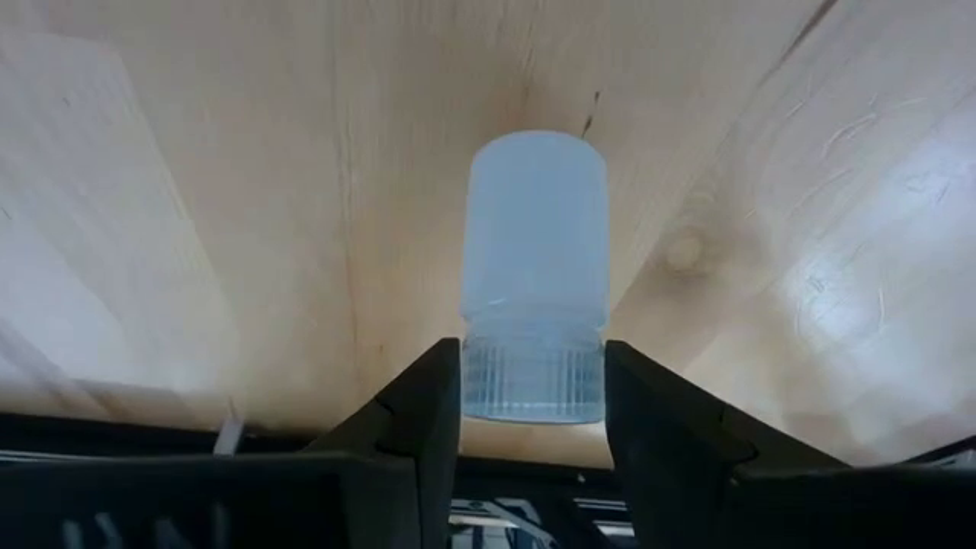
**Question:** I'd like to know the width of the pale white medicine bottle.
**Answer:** 0.032 metres

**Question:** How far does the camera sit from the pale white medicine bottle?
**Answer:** 0.104 metres

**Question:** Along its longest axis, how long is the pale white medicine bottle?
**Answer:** 0.063 metres

